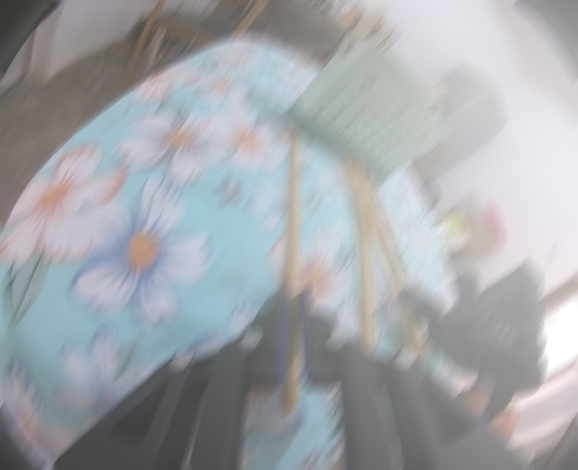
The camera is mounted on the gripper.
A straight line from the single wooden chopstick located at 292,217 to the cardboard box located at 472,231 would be 1965 mm long.
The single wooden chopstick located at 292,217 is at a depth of 154 mm.
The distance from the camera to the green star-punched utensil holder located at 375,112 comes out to 214 mm.
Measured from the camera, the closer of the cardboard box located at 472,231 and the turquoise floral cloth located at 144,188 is the turquoise floral cloth.
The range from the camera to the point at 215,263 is 106 mm.
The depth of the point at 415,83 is 173 mm.
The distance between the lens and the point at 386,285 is 195 mm.
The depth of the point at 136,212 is 86 mm.
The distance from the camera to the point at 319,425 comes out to 98 mm.
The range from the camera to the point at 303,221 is 164 mm.
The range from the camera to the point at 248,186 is 142 mm.
